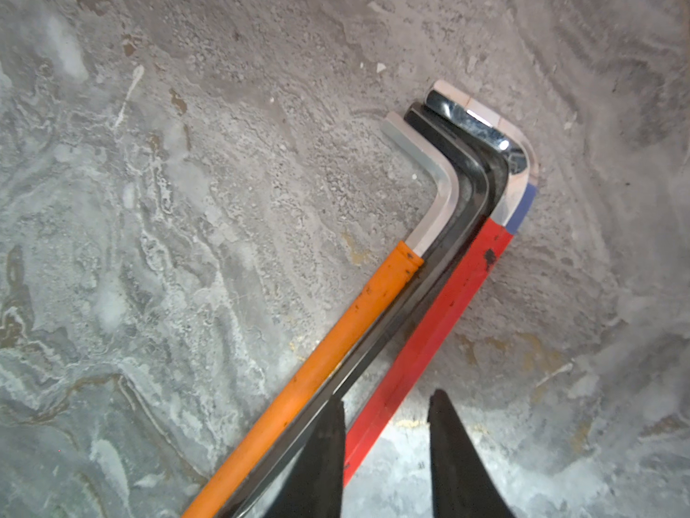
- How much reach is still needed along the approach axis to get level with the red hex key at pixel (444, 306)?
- 26 millimetres
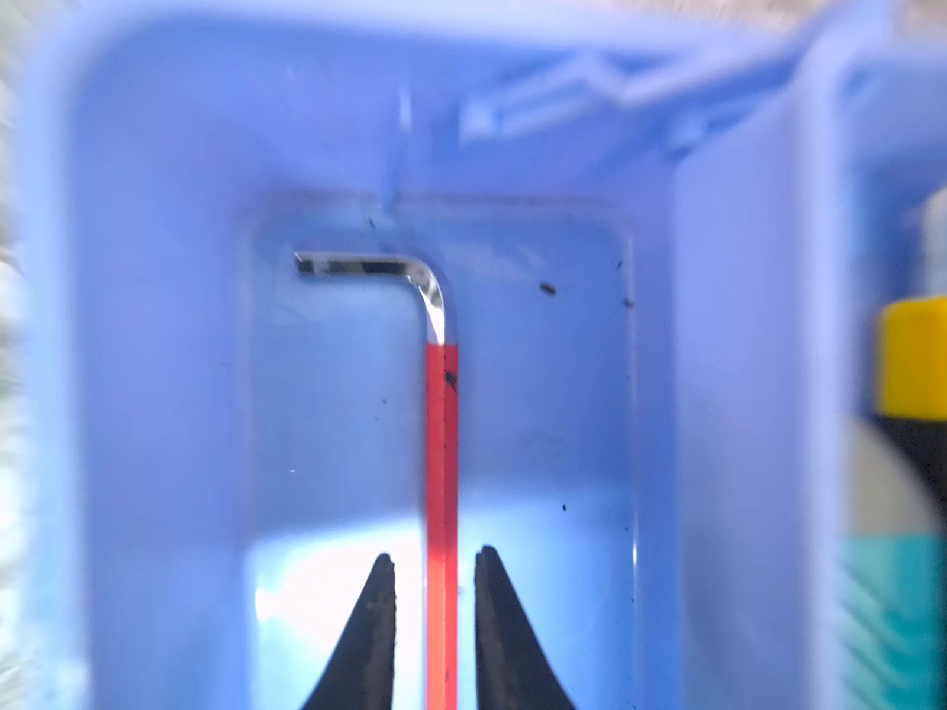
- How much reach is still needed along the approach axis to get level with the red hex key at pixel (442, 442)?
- 43 millimetres
